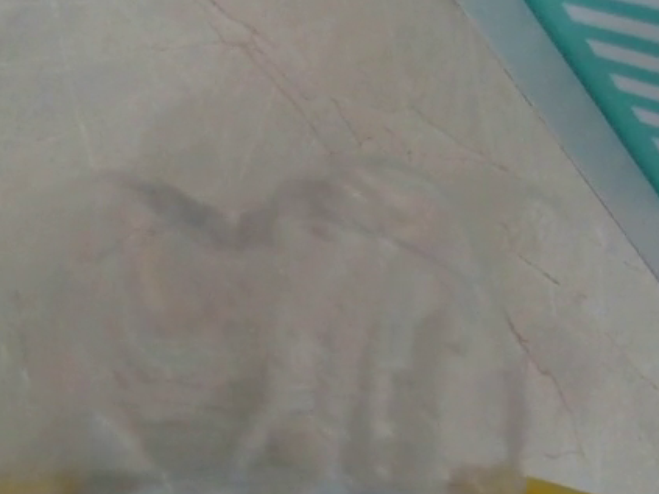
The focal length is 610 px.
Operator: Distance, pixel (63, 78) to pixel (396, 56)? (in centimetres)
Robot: 6.8
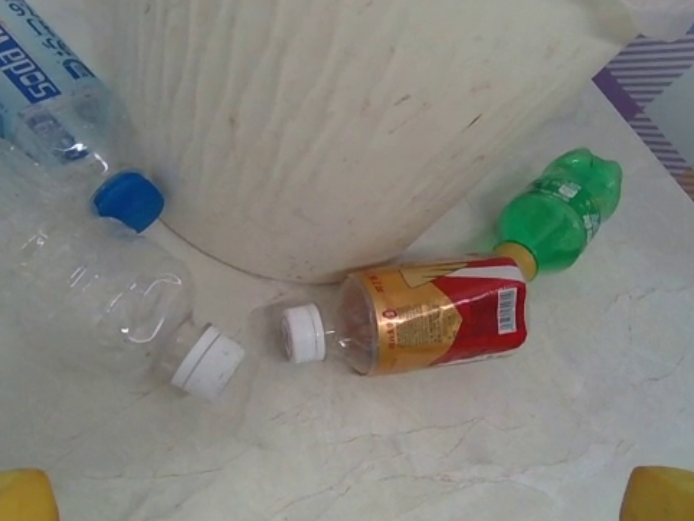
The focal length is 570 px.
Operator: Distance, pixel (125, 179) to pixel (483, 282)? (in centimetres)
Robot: 19.1
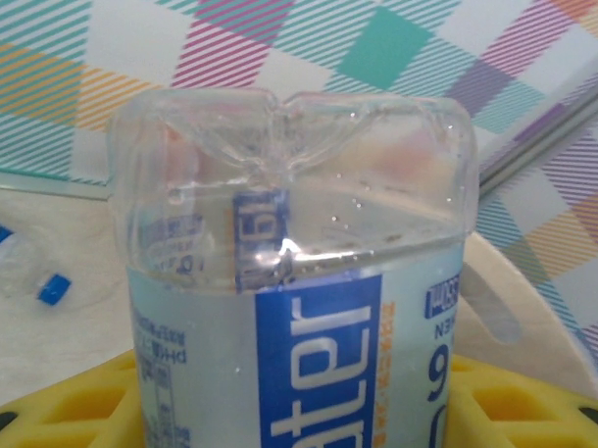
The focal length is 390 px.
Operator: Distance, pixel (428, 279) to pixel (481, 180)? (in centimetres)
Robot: 76.1
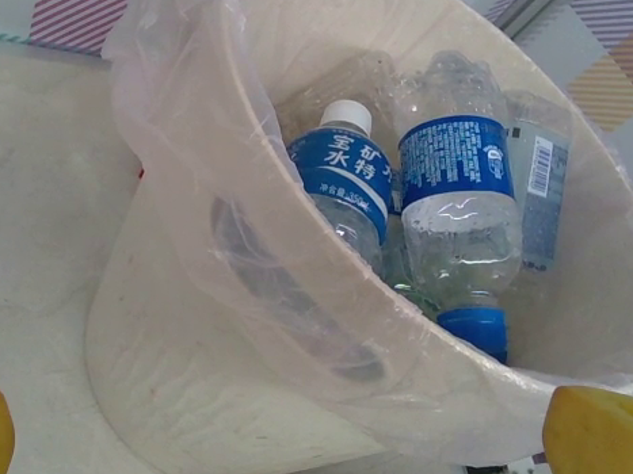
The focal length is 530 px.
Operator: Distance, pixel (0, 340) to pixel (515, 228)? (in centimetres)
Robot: 34.4
